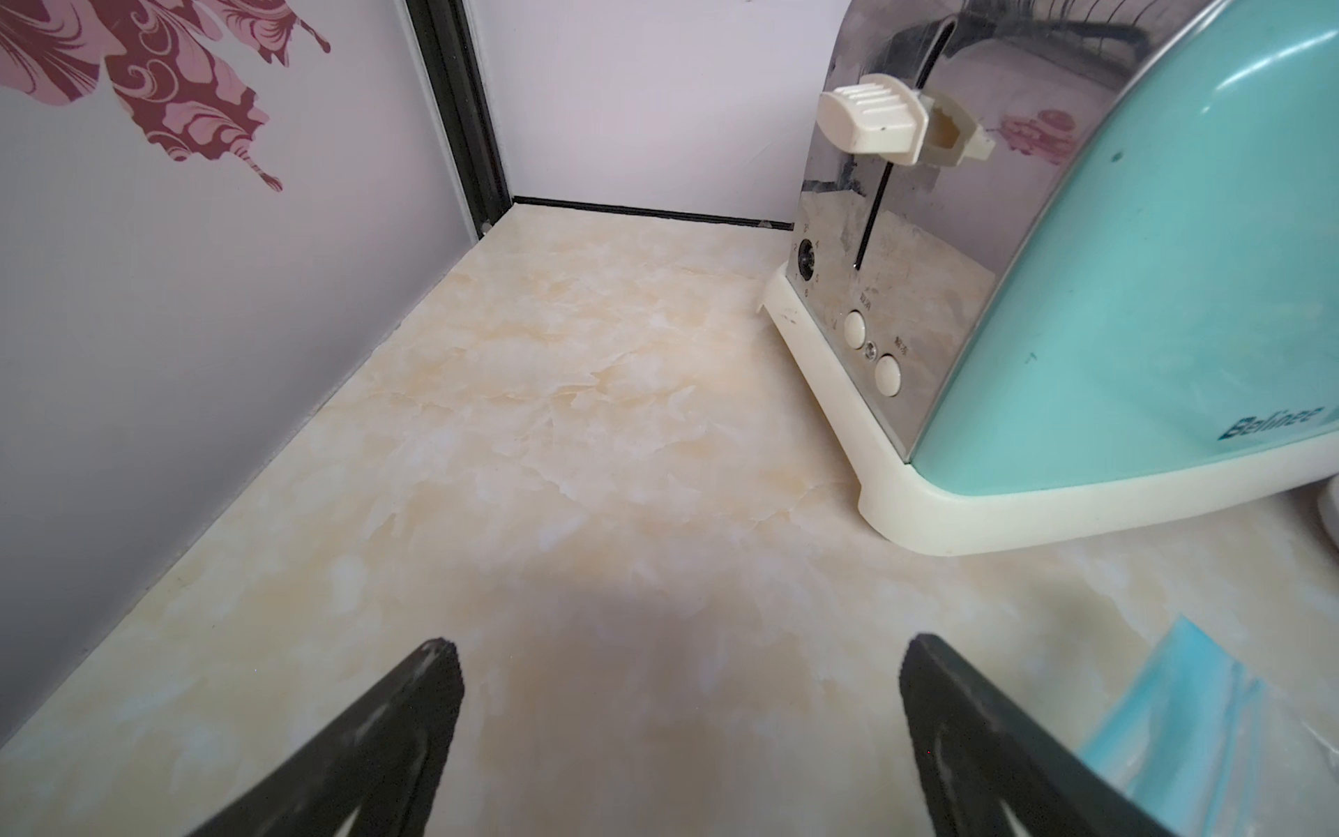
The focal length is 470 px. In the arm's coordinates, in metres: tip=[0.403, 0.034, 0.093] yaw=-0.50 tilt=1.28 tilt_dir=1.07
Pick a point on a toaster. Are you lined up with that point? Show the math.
Toaster: at (1159, 289)
Going straight down, the gripper lands at: (673, 766)
Gap right in the image: about 0.123 m
Gap up in the image: about 0.069 m
Image right, in the arm's axes = (cos(yaw), sin(yaw)) = (cos(-0.50), sin(-0.50)) = (0.878, -0.479)
Image up, in the arm's axes = (-sin(yaw), cos(yaw)) = (0.479, 0.878)
Move = gap right * image right + gap up * image up = 0.123 * (0.878, -0.479) + 0.069 * (0.479, 0.878) = (0.141, 0.002) m
Target = tip + move = (0.403, 0.034) + (0.141, 0.002) = (0.544, 0.036) m
Length of the move = sqrt(0.141^2 + 0.002^2) = 0.141 m
Lined up (within 0.02 m)? 0.141 >= 0.02, so no
